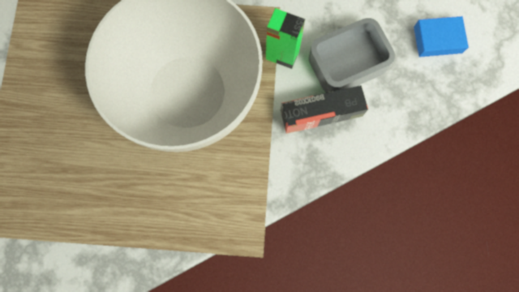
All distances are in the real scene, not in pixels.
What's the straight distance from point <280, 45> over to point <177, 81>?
125 mm
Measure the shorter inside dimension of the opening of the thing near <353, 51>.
48 mm
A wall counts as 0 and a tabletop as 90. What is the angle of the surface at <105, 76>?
17°
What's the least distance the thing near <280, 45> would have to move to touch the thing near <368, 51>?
12 mm
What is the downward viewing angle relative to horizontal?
78°
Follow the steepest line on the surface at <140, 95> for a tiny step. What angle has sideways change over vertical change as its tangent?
42°
